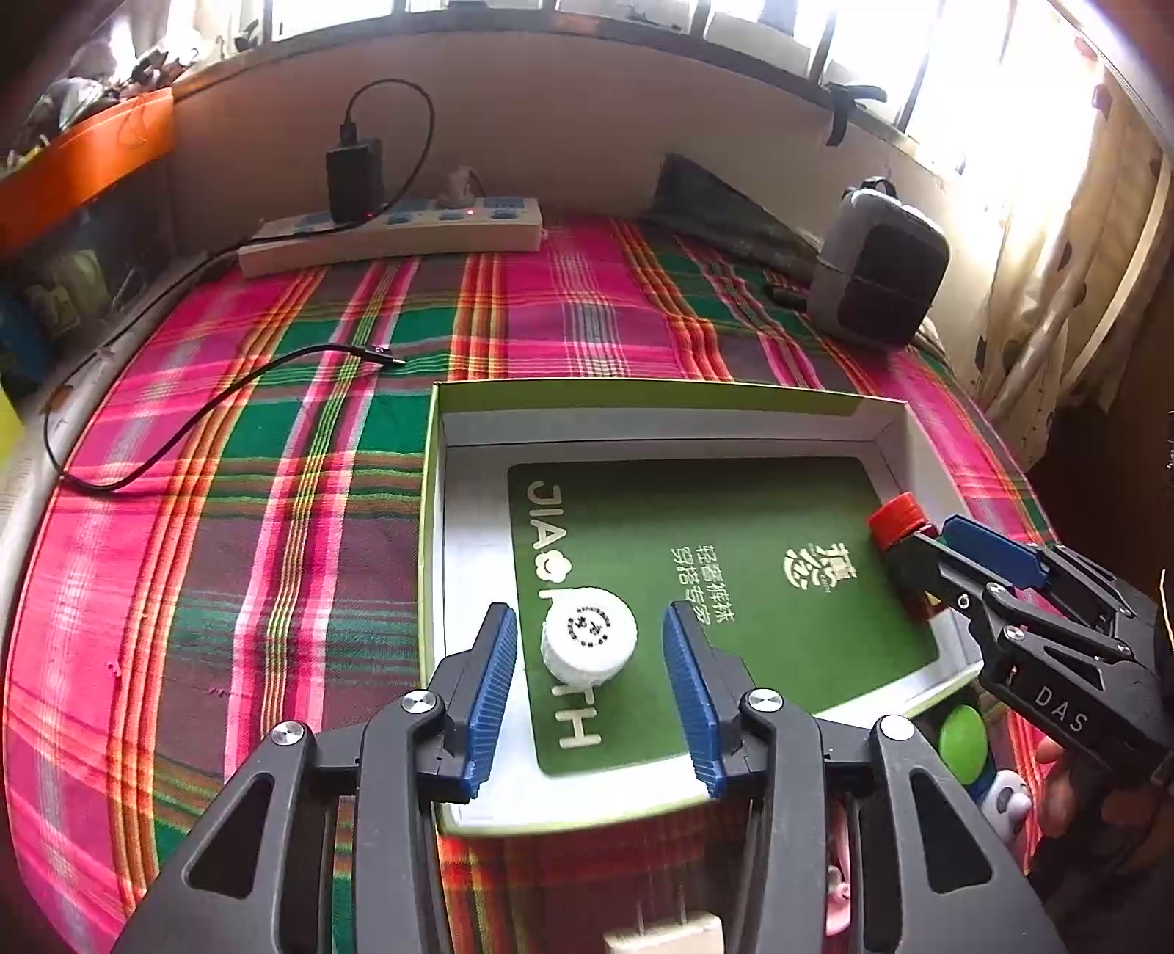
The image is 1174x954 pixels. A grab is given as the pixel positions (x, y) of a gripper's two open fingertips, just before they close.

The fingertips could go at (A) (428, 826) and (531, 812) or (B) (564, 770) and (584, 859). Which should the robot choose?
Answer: B

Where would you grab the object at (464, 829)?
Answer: [[564, 773], [574, 858]]

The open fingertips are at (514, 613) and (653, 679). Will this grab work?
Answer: Yes

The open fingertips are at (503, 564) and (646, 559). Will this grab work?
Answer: No

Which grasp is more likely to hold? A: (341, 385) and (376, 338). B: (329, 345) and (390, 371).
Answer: A

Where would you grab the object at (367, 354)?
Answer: [[327, 401], [388, 326]]

